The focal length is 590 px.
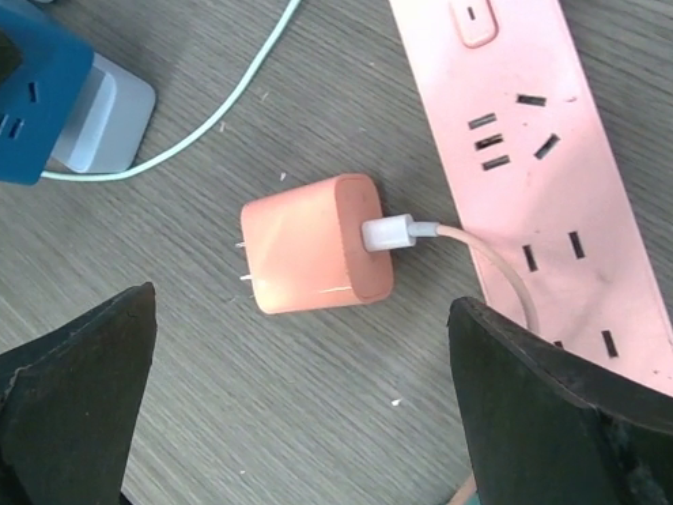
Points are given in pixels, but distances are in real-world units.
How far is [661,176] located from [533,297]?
55 millimetres

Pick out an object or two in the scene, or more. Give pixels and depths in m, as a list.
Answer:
- pink power strip (535, 143): 0.165 m
- orange plug adapter (317, 244): 0.189 m

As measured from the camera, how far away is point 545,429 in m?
0.09

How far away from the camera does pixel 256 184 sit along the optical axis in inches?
9.21

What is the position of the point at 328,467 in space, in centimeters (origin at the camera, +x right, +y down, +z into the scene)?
(-0.3, 8.4, 23.2)

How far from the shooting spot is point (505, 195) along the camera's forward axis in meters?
0.17

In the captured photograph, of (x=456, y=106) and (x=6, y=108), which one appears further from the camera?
(x=6, y=108)

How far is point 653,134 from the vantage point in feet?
0.58

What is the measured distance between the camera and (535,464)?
94 millimetres

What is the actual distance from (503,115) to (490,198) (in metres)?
0.02

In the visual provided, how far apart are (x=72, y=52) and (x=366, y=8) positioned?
0.346 ft

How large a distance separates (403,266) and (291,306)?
0.140 ft

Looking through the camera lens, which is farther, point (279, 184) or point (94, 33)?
point (94, 33)

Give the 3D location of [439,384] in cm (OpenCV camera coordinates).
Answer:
(3.6, 4.7, 21.1)

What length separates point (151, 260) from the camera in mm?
259

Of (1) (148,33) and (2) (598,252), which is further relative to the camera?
(1) (148,33)

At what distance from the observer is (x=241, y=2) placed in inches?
9.04

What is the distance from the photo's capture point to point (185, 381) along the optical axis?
0.842 ft
